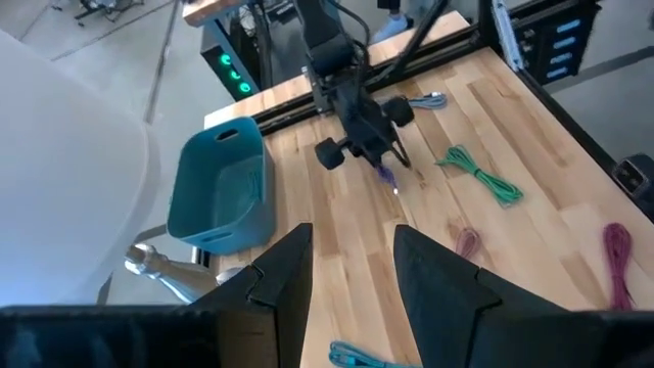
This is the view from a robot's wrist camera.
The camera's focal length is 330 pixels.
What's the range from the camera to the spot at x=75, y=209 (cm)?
24
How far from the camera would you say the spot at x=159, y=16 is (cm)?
447
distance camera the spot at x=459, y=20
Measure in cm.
84
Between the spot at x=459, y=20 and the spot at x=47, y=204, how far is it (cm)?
92
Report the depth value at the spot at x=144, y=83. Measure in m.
3.43
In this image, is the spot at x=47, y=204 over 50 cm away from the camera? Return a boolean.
false
